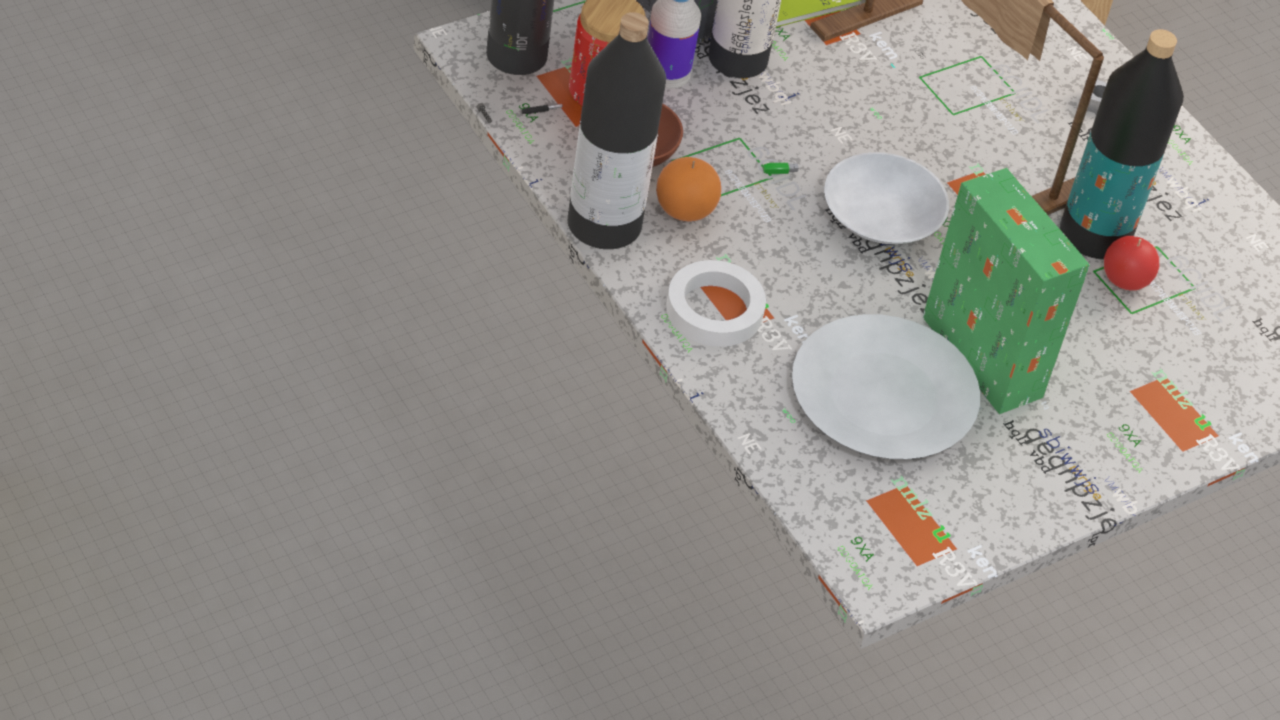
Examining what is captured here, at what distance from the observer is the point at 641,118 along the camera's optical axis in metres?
2.92

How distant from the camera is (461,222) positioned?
166.45 inches

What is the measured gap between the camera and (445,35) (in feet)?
10.75

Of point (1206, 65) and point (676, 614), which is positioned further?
point (1206, 65)

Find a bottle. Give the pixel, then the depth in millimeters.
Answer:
(1124, 149), 3018 millimeters

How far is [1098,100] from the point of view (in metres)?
3.31

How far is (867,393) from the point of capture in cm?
296.1

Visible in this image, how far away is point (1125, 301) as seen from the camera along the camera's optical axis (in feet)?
10.20

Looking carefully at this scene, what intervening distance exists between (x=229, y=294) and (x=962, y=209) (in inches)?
60.11

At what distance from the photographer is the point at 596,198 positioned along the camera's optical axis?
3010 mm

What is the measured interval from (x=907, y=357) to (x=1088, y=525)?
0.29 metres

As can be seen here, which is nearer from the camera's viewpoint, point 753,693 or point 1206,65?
point 753,693

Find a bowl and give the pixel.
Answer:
(886,198)

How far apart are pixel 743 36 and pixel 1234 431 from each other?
76.2 centimetres

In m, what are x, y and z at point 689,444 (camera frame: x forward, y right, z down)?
(3.978, 0.074, 0.127)

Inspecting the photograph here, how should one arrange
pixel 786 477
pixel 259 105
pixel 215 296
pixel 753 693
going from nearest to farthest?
pixel 786 477
pixel 753 693
pixel 215 296
pixel 259 105

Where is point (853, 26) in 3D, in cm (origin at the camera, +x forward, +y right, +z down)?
(336.1, 27.0, -42.2)

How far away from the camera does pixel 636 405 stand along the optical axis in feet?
13.18

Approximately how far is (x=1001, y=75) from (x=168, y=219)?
4.762 ft
